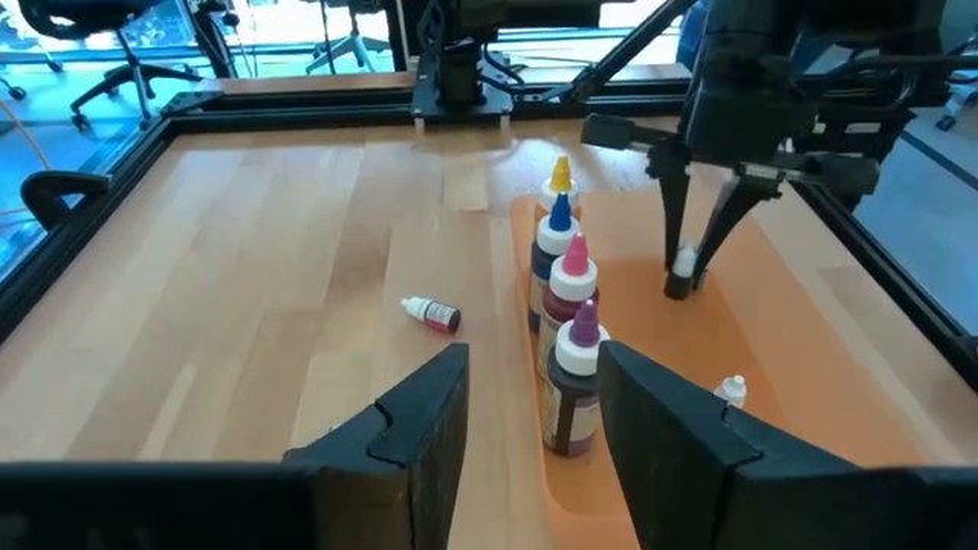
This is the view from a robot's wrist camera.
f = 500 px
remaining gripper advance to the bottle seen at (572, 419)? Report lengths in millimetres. The bottle seen at (572, 419) is 139 mm ahead.
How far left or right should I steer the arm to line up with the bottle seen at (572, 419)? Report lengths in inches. Looks like 1.3 in to the right.
